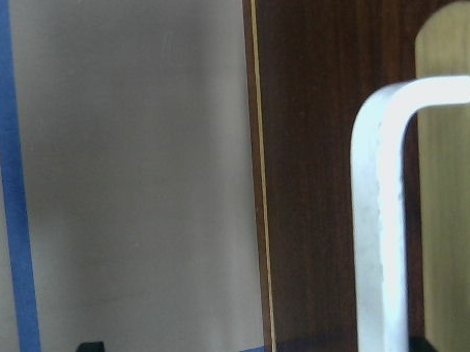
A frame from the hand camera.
Prompt: With x growing to the right, is centre_x minus the brass plate at (464, 185)'s x greater than zero?
Response: No

Prompt: Would a gripper nudging the pale metal handle at (384, 259) straight to the image's closest side edge push it right or left?
Response: Right

Prompt: To centre the brass plate at (464, 185), which direction would be counterproductive to pan, right or left?
Response: Left

